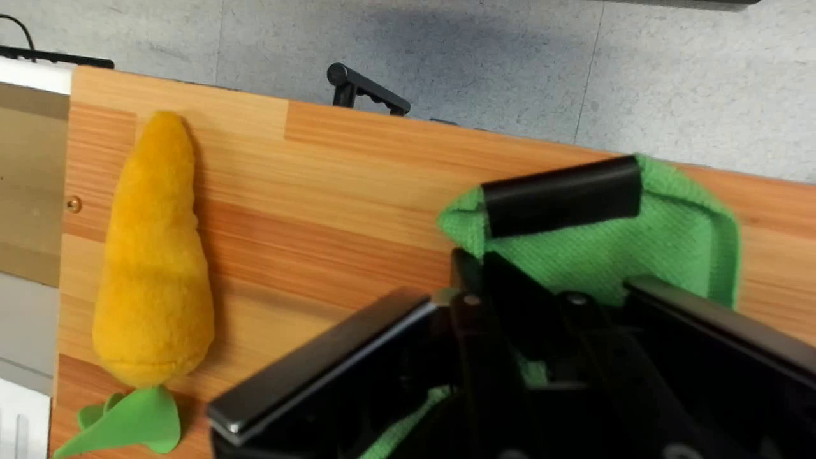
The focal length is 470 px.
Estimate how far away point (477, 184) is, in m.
0.170
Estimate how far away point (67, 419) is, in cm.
22.7
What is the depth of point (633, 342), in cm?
9.9
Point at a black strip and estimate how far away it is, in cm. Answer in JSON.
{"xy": [564, 197], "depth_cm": 15.9}
